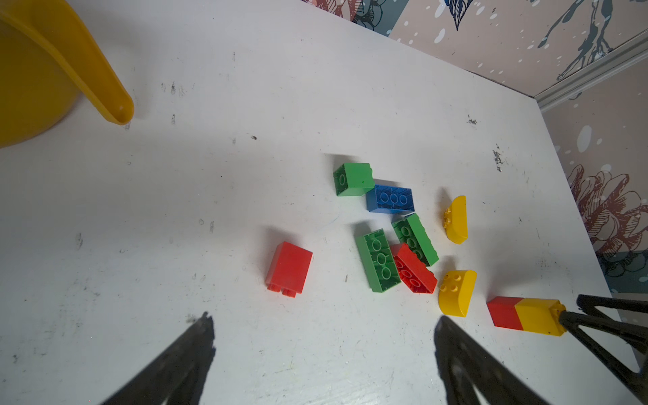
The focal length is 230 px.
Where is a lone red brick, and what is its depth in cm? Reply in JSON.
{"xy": [289, 268], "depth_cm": 21.6}
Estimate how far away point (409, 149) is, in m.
0.380
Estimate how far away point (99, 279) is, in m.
0.184
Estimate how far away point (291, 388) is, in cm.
21.6
